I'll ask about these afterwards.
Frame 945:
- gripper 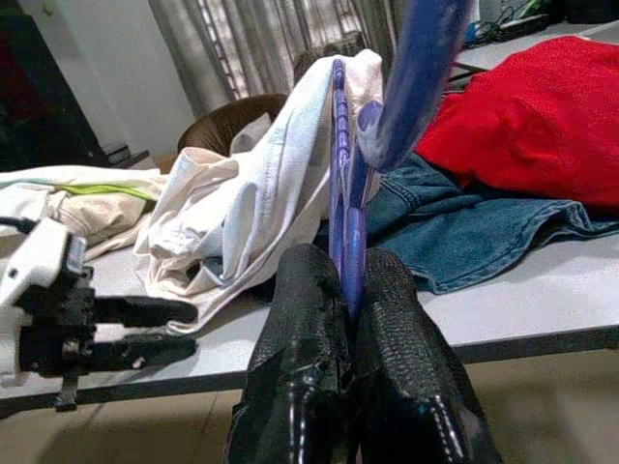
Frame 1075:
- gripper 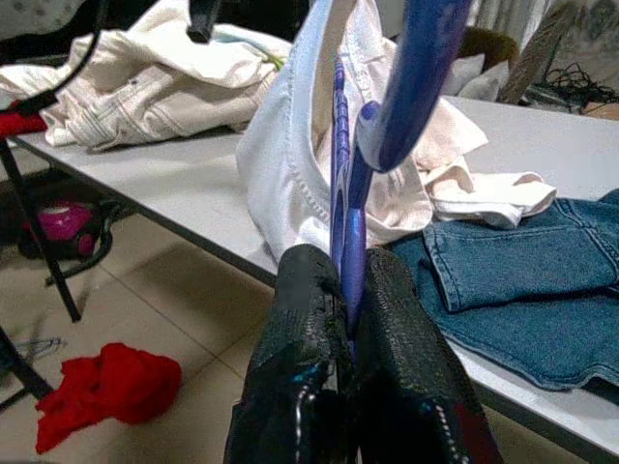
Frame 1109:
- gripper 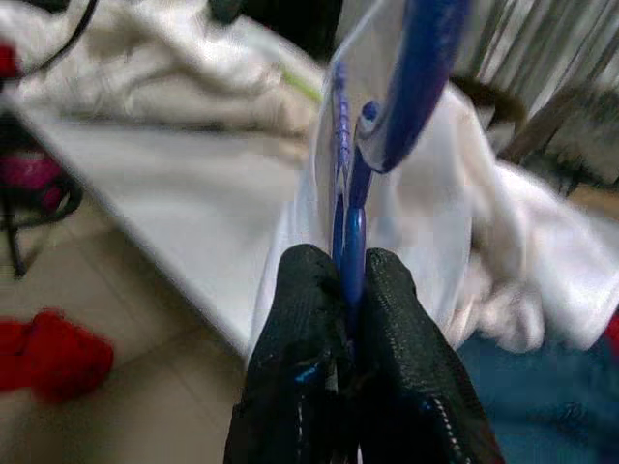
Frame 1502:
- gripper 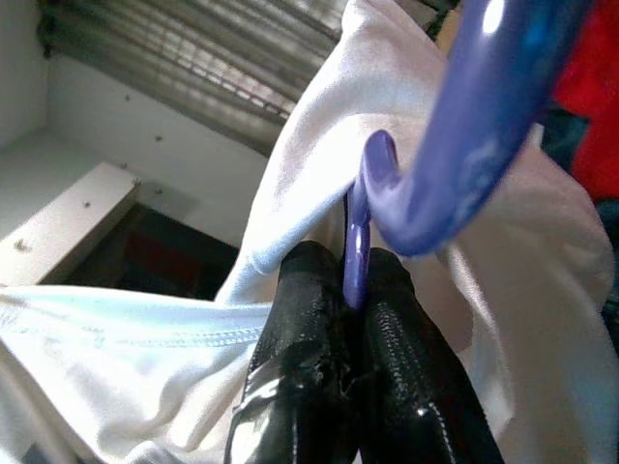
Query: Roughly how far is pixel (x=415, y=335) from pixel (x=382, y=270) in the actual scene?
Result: 0.7 inches
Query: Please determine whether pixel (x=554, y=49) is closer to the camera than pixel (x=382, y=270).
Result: Yep
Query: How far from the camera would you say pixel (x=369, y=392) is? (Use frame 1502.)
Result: 2.3 inches
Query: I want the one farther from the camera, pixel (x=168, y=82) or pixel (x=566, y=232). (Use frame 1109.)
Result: Pixel (x=168, y=82)
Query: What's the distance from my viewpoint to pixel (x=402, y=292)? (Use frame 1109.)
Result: 2.9 inches
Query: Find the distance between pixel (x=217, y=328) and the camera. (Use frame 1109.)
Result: 11.5 inches
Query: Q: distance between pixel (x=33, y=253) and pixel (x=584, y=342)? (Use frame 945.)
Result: 12.8 inches
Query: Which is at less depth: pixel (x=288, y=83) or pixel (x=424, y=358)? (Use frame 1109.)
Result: Pixel (x=424, y=358)
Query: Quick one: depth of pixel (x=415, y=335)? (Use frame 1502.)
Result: 2.5 inches
